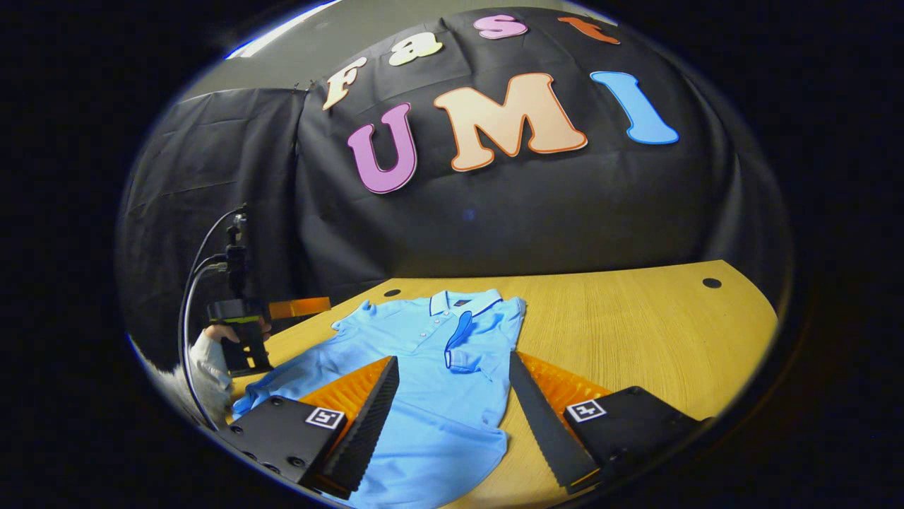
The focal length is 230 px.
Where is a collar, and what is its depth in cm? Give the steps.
Location: (482, 299)
Edge pixels: (430, 304), (496, 302)
Span in the image = sqrt((496 - 430)^2 + (304 - 302)^2) = 66 px
True span ≈ 15.2 cm
Depth = focal length * true span / span in the image = 230 * 15.2 / 66 = 53.0 cm
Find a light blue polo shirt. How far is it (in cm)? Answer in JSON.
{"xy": [447, 333], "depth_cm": 38.5}
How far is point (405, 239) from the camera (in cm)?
73.3
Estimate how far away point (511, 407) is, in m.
0.196
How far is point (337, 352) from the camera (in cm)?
36.7
